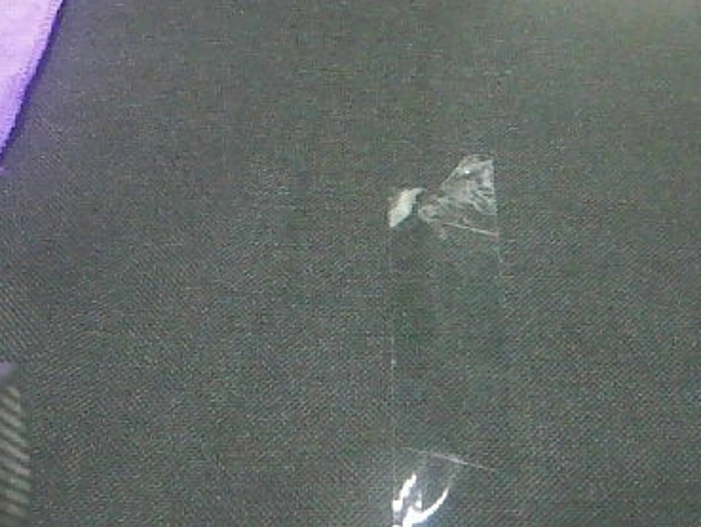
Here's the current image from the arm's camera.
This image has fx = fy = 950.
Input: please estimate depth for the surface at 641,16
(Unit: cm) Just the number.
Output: 44.6
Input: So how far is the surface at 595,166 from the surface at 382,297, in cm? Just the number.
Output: 11.2
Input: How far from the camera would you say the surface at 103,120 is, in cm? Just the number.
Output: 41.9
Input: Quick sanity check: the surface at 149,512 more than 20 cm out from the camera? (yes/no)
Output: Yes
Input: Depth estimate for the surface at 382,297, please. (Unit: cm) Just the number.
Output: 37.9
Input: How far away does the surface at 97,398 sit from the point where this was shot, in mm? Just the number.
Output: 361
